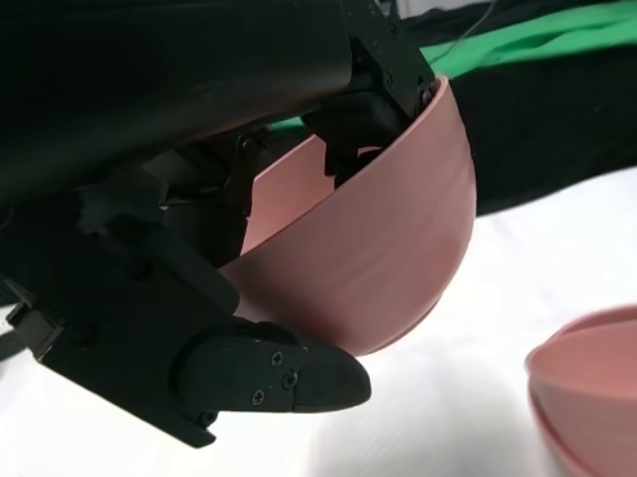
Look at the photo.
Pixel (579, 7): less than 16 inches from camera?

no

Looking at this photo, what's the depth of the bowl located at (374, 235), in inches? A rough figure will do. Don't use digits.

five inches

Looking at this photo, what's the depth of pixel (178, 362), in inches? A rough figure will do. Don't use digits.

four inches

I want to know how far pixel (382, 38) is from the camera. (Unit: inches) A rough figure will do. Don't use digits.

five inches

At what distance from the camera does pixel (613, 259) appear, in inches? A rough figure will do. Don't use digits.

fifteen inches

